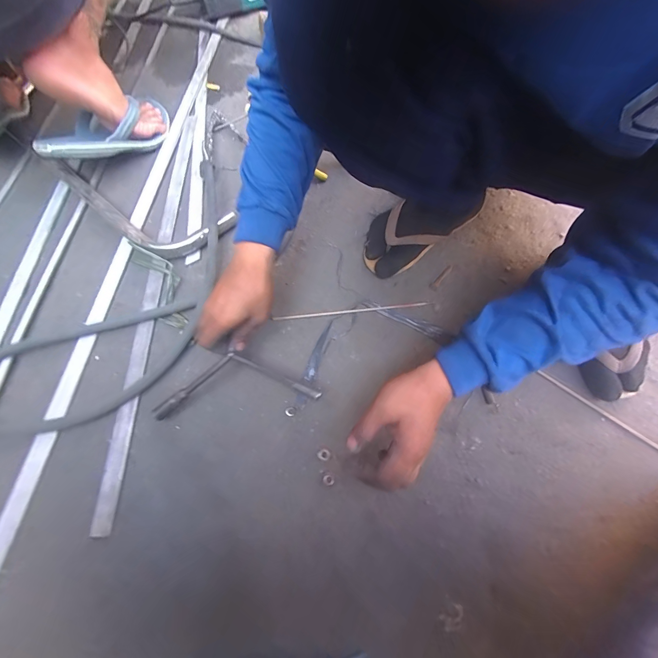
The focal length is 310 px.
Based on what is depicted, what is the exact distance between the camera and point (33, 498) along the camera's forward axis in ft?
1.223

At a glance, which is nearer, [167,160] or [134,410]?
[134,410]

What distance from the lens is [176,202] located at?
55.5 cm

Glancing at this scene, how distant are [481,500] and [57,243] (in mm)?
744

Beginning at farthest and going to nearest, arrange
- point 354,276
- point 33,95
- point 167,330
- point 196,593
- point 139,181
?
1. point 33,95
2. point 139,181
3. point 354,276
4. point 167,330
5. point 196,593

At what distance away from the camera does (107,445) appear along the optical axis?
39.9 centimetres

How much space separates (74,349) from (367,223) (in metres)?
0.495

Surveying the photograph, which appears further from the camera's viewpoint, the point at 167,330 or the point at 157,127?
the point at 157,127

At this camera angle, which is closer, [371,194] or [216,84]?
[371,194]

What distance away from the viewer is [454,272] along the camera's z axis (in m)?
0.511

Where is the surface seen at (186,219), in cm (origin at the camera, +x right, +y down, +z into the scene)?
(-24.8, -19.0, 53.9)

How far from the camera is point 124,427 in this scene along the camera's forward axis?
16.00 inches

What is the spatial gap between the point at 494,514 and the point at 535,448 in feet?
0.345

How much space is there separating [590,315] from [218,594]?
1.562 ft

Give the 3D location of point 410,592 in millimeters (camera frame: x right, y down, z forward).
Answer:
(94, 304, 357)

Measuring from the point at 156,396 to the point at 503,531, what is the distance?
48.1cm

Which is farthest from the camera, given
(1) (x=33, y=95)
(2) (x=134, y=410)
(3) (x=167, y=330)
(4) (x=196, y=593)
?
(1) (x=33, y=95)

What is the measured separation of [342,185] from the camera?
0.563 metres

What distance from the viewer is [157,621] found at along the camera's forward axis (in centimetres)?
33.2

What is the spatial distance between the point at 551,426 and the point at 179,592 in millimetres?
505

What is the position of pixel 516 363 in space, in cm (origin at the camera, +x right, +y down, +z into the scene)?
(17.9, 3.3, 29.6)

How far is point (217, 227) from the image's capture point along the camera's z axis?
50.2cm

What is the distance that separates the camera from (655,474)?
41.0 centimetres
